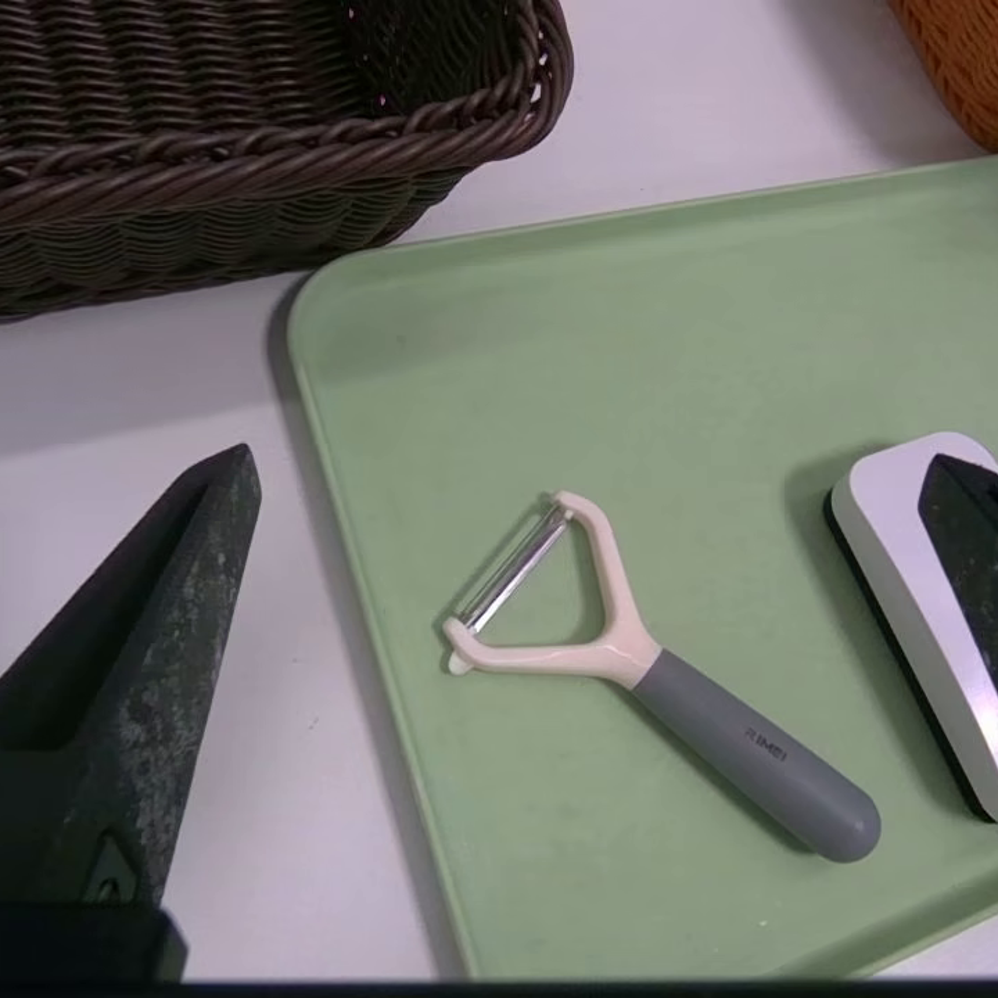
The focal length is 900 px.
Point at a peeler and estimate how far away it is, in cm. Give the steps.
Location: (761, 760)
Endpoints: (498, 566), (843, 862)
Apparent span = √((843 − 498)² + (862 − 566)²) = 455 px
True span ≈ 13.6 cm
Distance = focal length × true span / apparent span = 900 × 13.6 / 455 = 26.9 cm
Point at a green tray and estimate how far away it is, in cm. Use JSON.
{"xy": [663, 358], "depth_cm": 33.2}
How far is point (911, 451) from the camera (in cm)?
31.0
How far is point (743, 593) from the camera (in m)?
0.30
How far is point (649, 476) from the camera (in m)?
0.31
